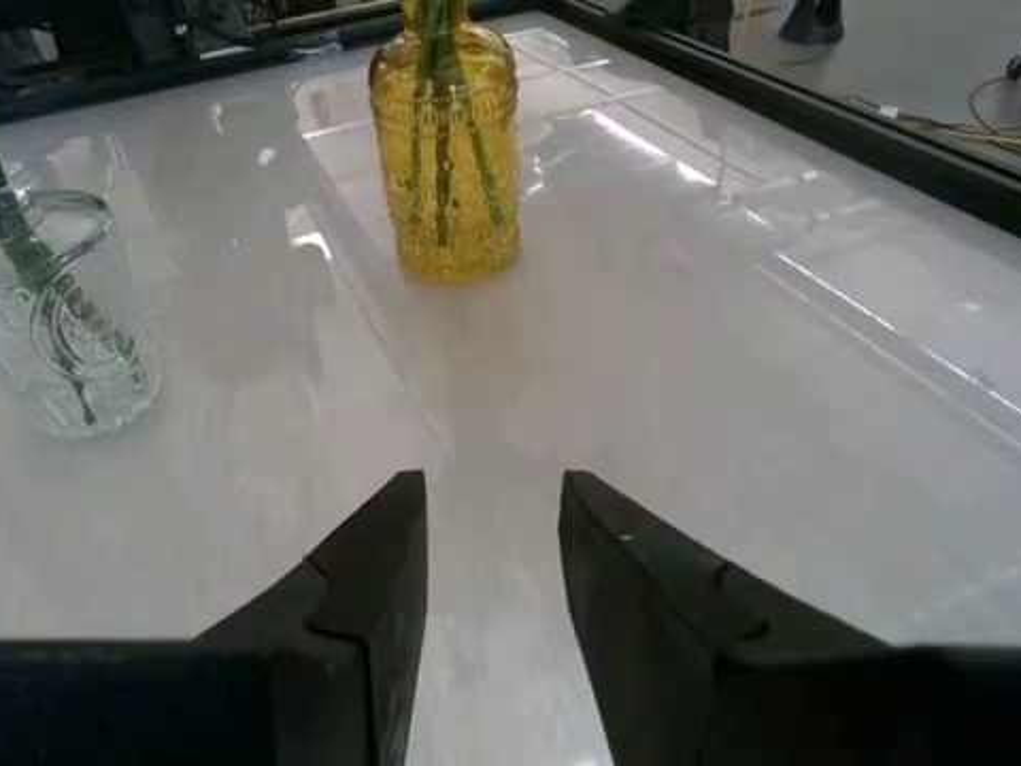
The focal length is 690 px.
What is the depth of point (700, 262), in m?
0.328
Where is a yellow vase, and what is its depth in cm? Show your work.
Location: (443, 150)
Endpoints: (378, 143), (518, 140)
Apparent size = √((518 − 378)² + (143 − 140)²) = 140 px
Physical size ≈ 6.4 cm
Distance from the camera = focal length × physical size / apparent size = 690 × 6.4 / 140 = 31.5 cm
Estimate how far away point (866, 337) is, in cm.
27.7
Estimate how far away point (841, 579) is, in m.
0.200
